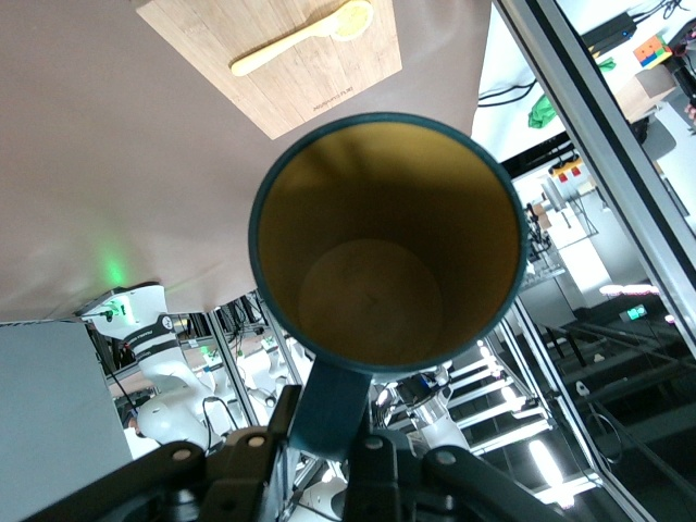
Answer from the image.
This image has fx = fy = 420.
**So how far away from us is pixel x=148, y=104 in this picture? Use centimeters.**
51.7 centimeters

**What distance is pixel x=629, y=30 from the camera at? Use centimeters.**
89.5 centimeters

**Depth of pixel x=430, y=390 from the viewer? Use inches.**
38.1 inches

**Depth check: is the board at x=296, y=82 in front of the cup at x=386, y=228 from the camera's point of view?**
no

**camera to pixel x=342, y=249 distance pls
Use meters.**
0.190 meters

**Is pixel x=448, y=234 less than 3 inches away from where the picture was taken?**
no

